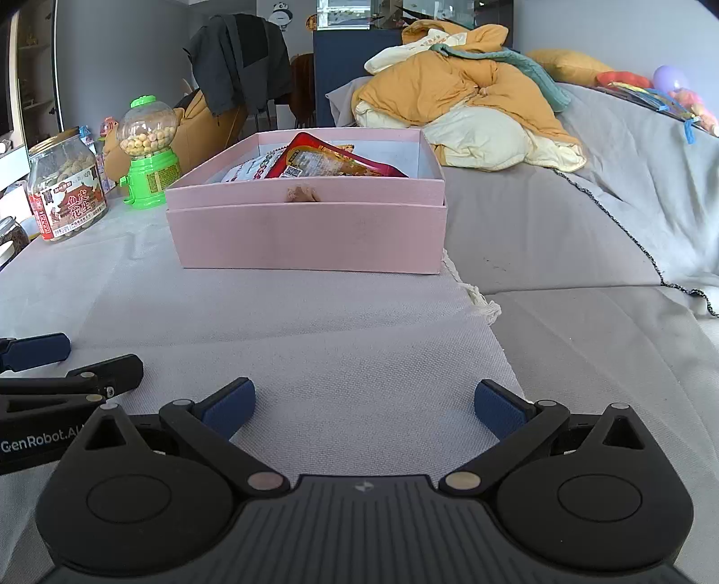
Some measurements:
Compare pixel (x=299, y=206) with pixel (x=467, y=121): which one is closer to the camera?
Pixel (x=299, y=206).
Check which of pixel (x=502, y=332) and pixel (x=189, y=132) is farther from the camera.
Pixel (x=189, y=132).
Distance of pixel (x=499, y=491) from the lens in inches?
~2.0 in.
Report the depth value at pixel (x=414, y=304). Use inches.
~7.9 in.
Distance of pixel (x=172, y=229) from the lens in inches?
~8.4 in.
